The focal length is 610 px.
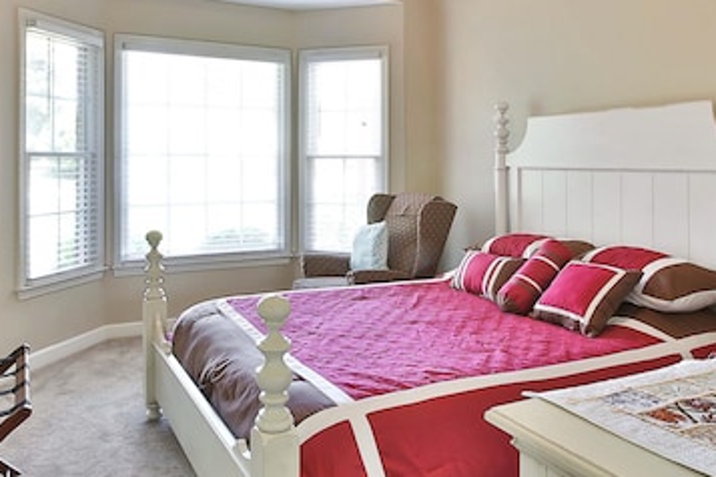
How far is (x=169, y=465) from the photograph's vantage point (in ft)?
8.58

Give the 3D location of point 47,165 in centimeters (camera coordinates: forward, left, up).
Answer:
(362, 191, 45)

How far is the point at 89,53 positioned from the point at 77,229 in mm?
1170

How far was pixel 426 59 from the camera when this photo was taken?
4.52 metres

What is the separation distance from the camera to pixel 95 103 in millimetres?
3938

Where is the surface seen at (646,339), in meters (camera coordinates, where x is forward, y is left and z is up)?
(2.43, -1.08, -0.37)

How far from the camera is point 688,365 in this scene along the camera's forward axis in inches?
51.9

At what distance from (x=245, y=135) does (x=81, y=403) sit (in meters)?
2.22

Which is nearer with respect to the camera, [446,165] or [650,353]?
[650,353]

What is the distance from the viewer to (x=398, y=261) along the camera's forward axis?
4087 millimetres

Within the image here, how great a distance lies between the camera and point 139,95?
412 centimetres

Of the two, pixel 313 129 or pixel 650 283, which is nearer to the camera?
pixel 650 283

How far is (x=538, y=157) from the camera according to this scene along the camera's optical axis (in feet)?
11.9

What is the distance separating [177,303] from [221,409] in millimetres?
2479

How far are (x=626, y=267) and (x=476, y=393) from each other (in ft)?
4.09

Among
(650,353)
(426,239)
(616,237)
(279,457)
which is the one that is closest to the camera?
(279,457)

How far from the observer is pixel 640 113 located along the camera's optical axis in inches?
120

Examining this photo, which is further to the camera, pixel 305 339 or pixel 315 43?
pixel 315 43

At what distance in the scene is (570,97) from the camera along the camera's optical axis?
3554 mm

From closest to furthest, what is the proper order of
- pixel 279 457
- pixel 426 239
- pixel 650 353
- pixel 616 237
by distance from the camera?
pixel 279 457 → pixel 650 353 → pixel 616 237 → pixel 426 239

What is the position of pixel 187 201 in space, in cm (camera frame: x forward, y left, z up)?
(440, 125, 28)

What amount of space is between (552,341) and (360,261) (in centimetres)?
188

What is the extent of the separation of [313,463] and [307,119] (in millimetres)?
3390
